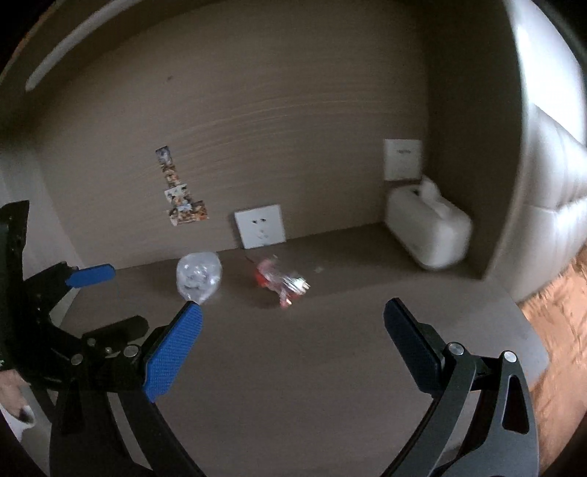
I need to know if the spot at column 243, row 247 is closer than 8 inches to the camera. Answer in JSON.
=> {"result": false}
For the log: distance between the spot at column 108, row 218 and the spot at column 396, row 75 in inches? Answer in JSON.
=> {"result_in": 26.1}
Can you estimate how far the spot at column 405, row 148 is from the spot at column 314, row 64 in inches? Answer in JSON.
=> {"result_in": 9.0}
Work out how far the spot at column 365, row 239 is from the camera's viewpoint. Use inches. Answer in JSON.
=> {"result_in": 16.8}
